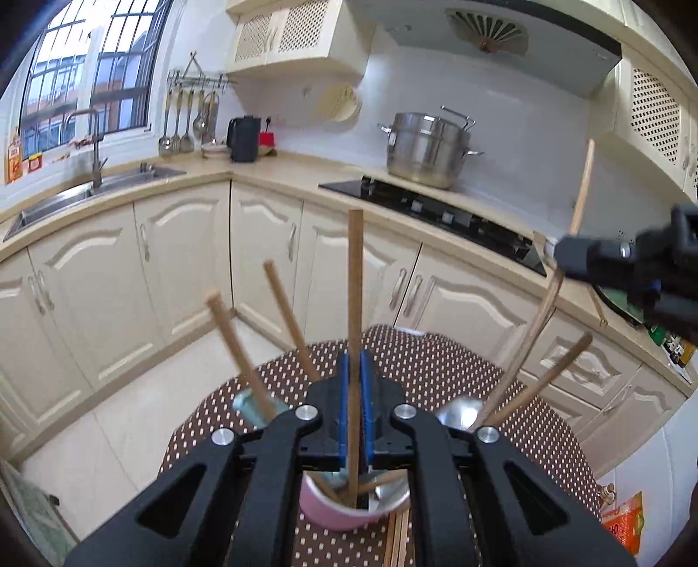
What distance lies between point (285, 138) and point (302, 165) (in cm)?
41.0

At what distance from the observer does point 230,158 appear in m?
1.19

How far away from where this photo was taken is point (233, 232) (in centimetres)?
108.1

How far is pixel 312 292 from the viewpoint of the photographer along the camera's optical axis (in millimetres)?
980

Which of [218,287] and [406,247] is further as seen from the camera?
[218,287]

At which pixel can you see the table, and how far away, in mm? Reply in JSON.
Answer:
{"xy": [458, 371], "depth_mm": 390}

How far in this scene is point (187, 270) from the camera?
97.3cm

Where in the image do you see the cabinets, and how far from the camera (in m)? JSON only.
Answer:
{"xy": [174, 271], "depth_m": 0.912}

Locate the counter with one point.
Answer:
[284, 172]

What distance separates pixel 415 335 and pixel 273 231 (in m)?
0.71

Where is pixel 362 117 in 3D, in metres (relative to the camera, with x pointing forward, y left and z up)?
(1.146, -0.057, 0.886)

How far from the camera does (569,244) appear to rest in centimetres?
9.4

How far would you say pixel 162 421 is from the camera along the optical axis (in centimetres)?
78.3

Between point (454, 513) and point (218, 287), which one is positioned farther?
point (218, 287)

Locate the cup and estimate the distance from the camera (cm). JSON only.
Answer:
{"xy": [349, 513], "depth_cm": 11.9}

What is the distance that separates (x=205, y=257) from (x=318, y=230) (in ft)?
1.84

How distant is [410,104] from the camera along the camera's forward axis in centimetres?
101.0

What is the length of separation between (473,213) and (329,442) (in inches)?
30.47

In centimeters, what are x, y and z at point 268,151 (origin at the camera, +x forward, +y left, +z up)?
(140.2, 50.0, 85.2)

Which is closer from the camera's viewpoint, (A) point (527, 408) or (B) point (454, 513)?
(B) point (454, 513)

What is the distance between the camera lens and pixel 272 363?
342 millimetres
